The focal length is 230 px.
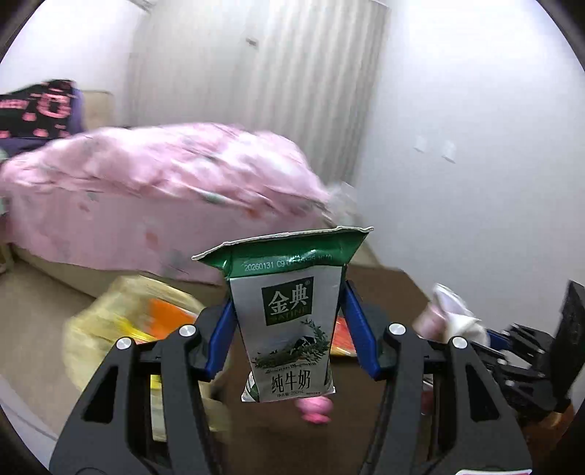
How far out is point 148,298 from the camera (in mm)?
319

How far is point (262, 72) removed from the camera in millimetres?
1810

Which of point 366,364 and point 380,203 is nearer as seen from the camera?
point 366,364

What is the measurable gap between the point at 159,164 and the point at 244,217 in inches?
11.43

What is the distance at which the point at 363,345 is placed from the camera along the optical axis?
0.077 metres

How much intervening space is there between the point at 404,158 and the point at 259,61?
167.1 cm

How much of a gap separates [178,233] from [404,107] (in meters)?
1.721

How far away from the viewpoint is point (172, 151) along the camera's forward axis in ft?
1.977

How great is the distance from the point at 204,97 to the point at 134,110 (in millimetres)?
896

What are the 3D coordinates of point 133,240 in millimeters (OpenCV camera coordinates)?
(-486, 22, 574)

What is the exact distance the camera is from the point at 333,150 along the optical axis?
2200 mm

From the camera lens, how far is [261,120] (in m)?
2.046

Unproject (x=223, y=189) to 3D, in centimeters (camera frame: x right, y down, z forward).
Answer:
(-16.8, -11.0, 54.4)

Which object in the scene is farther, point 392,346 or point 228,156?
point 228,156

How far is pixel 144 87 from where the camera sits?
1.706m

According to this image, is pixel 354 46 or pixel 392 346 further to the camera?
pixel 354 46

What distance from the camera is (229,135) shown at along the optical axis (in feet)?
4.201
